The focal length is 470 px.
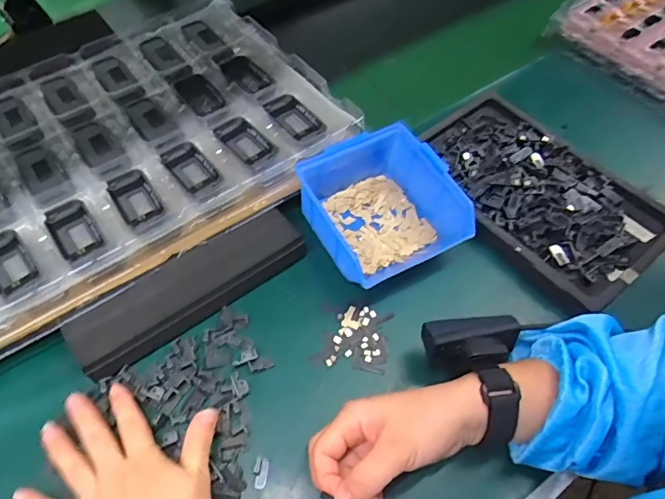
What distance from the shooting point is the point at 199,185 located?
0.435 m

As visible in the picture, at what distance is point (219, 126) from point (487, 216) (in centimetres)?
28.5

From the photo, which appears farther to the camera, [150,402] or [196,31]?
[196,31]

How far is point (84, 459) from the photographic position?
0.322 metres

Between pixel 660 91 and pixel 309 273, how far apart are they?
1.528ft

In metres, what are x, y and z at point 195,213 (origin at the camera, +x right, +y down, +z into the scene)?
(-0.123, -0.032, 0.412)

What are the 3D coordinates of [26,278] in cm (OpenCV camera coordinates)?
(-25.4, 2.4, 37.0)

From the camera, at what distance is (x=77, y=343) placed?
364 mm

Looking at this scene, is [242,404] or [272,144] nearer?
[242,404]

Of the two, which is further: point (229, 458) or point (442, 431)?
point (229, 458)

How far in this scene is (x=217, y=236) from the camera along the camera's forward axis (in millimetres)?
435

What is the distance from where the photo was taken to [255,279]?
432mm

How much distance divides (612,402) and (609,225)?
0.700 ft

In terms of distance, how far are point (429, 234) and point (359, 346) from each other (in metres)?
0.141

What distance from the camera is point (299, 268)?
0.451m

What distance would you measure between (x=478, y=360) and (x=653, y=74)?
0.459 m

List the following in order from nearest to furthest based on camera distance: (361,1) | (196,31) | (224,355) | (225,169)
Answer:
(224,355), (225,169), (196,31), (361,1)

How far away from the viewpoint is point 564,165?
1.653 ft

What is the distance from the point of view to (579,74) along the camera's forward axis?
0.607m

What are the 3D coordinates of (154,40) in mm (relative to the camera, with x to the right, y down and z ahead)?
(-209, -243, 549)

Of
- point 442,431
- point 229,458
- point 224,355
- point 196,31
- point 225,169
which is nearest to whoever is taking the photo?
point 442,431

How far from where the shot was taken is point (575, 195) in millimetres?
483

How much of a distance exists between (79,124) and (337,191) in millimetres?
283
